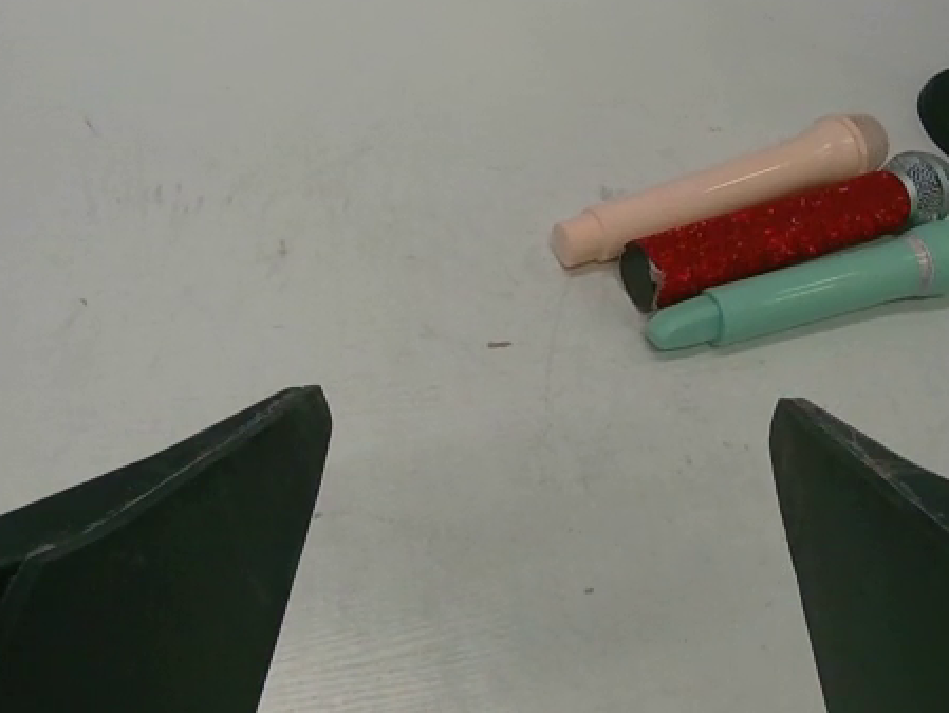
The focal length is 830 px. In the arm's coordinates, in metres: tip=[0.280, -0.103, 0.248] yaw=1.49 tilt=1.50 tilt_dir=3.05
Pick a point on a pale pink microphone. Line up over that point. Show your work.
Pale pink microphone: pixel (838, 149)
Spot straight below the gripper: (437, 679)
Error right in the image ≈ 0.206 m
Error up in the image ≈ 0.307 m
Image right, in the arm's axes = (cos(yaw), sin(yaw)) = (cos(1.49), sin(1.49)) = (0.081, 0.997)
Image up, in the arm's axes = (-sin(yaw), cos(yaw)) = (-0.997, 0.081)
Move = error right × image right + error up × image up = 0.206 × (0.081, 0.997) + 0.307 × (-0.997, 0.081) = (-0.289, 0.230) m
Goal = tip + move = (0.280, -0.103) + (-0.289, 0.230) = (-0.009, 0.127) m
Distance to move = √((-0.289)² + 0.230²) = 0.369 m
Lined up before moving (within 0.02 m)? 0.369 ≥ 0.02, so no
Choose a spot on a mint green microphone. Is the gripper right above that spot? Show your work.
Mint green microphone: pixel (937, 259)
Spot straight below the gripper: (437, 679)
Error right in the image ≈ 0.259 m
Error up in the image ≈ 0.235 m
Image right, in the arm's axes = (cos(yaw), sin(yaw)) = (cos(1.49), sin(1.49)) = (0.081, 0.997)
Image up, in the arm's axes = (-sin(yaw), cos(yaw)) = (-0.997, 0.081)
Move = error right × image right + error up × image up = 0.259 × (0.081, 0.997) + 0.235 × (-0.997, 0.081) = (-0.213, 0.277) m
Goal = tip + move = (0.280, -0.103) + (-0.213, 0.277) = (0.067, 0.174) m
Distance to move = √((-0.213)² + 0.277²) = 0.349 m
Lined up (within 0.02 m)? 0.349 ≥ 0.02, so no
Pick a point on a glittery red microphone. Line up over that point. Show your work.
Glittery red microphone: pixel (668, 265)
Spot straight below the gripper: (437, 679)
Error right in the image ≈ 0.096 m
Error up in the image ≈ 0.202 m
Image right, in the arm's axes = (cos(yaw), sin(yaw)) = (cos(1.49), sin(1.49)) = (0.081, 0.997)
Image up, in the arm's axes = (-sin(yaw), cos(yaw)) = (-0.997, 0.081)
Move = error right × image right + error up × image up = 0.096 × (0.081, 0.997) + 0.202 × (-0.997, 0.081) = (-0.194, 0.112) m
Goal = tip + move = (0.280, -0.103) + (-0.194, 0.112) = (0.086, 0.009) m
Distance to move = √((-0.194)² + 0.112²) = 0.224 m
Lined up before moving (within 0.02 m)? 0.224 ≥ 0.02, so no
